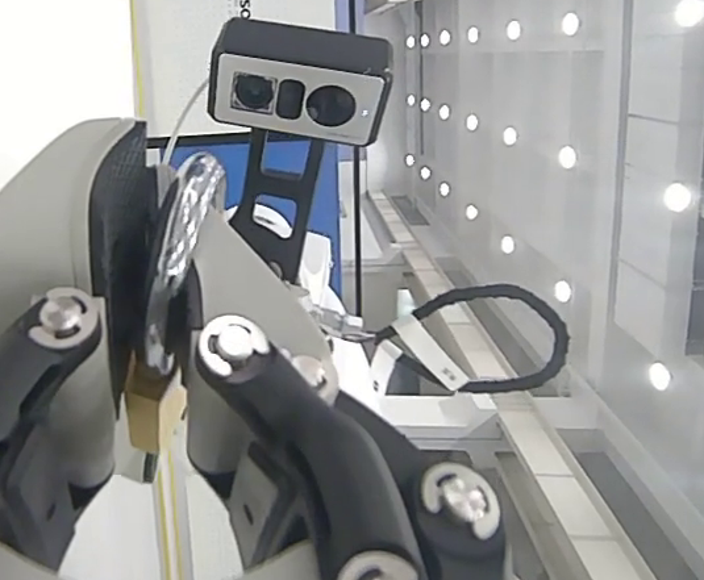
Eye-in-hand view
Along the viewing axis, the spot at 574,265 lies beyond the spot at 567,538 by 92 centimetres.
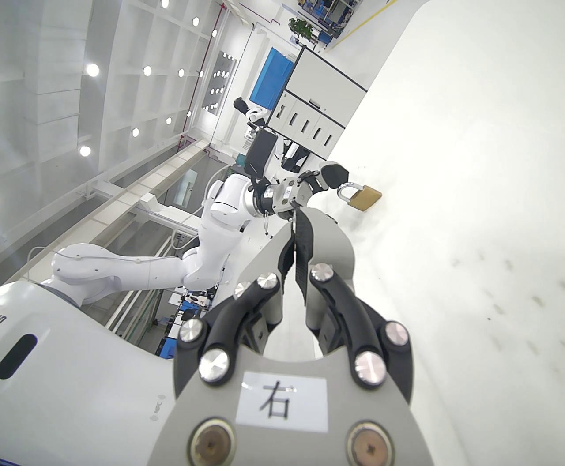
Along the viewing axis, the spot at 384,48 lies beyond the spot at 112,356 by 201 centimetres.
